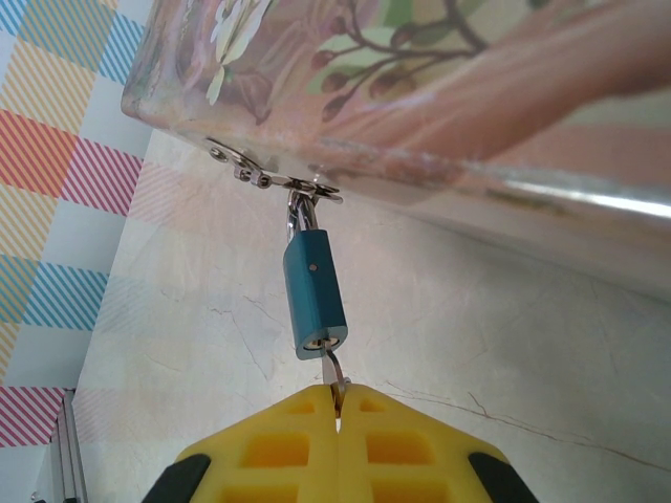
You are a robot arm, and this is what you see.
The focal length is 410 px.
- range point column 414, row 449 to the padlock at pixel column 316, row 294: 0.04 metres
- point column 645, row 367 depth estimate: 0.09 metres
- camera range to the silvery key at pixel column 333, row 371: 0.09 metres
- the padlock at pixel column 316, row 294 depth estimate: 0.09 metres
